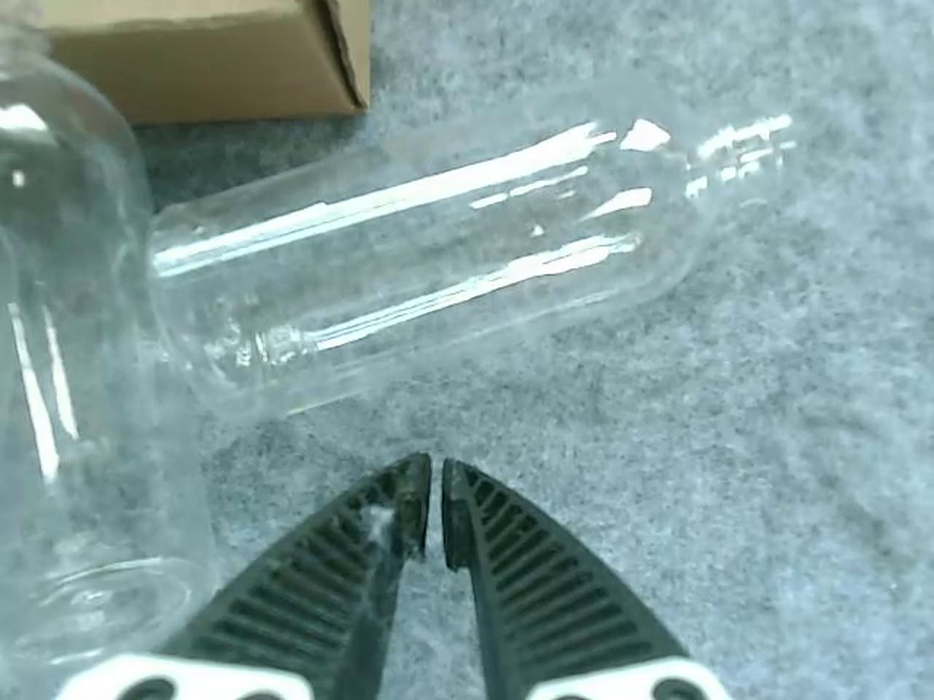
Q: To keep the bottle at pixel (313,283) in the shot while discarding one half, left or right, which half goes?
A) right
B) left
A: A
Q: If the gripper is at the image centre, which way, left or right, must it move in the image to reach the cardboard box at pixel (170,59)?
A) left
B) right
A: A
Q: After a horizontal flip of this frame, like a selfie preview, where would the cardboard box at pixel (170,59) appear: right or left?
A) right
B) left
A: A
